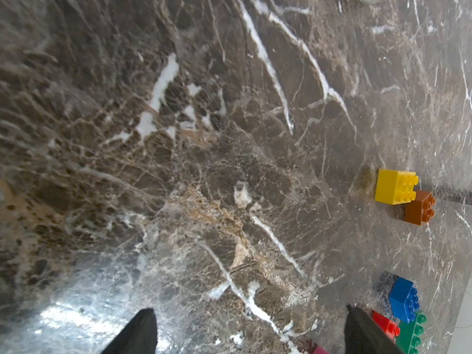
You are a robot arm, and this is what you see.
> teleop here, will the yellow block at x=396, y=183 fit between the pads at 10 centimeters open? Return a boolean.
true
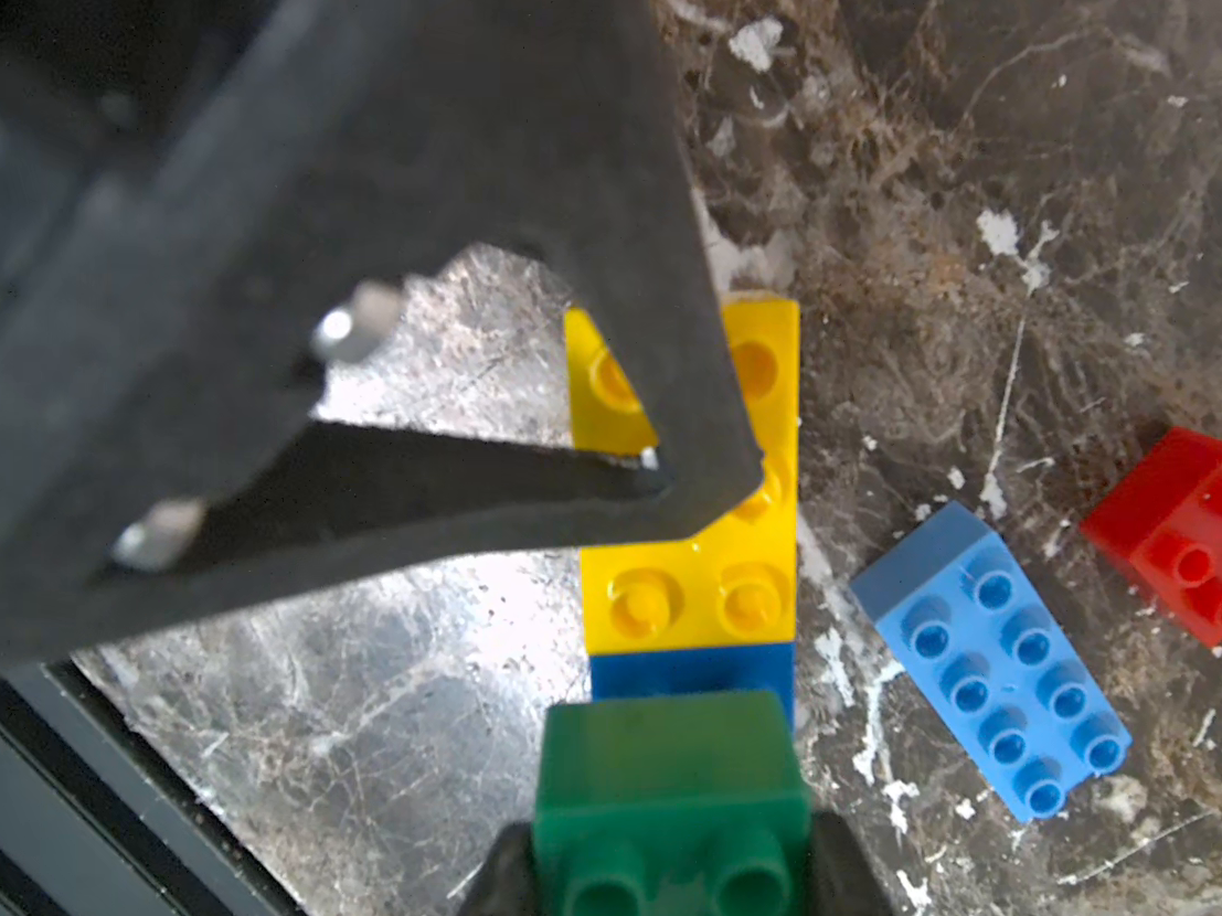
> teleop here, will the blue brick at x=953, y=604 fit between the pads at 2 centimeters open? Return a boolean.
false
